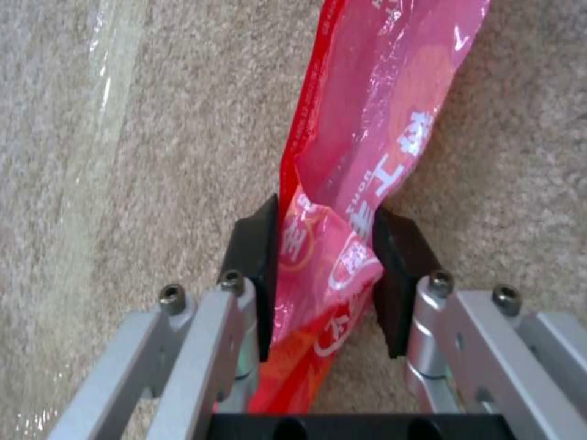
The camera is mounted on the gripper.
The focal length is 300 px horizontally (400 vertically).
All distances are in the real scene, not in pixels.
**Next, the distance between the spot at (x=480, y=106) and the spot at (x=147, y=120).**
6.0 inches

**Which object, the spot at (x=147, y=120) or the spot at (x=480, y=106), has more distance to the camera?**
The spot at (x=147, y=120)

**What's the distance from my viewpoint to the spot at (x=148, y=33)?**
6.2 inches

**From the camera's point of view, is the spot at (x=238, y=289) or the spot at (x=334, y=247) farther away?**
The spot at (x=334, y=247)

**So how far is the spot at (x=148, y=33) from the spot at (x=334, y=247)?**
5.3 inches

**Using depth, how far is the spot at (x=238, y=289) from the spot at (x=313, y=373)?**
1.8 inches

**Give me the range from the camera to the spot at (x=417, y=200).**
4.2 inches

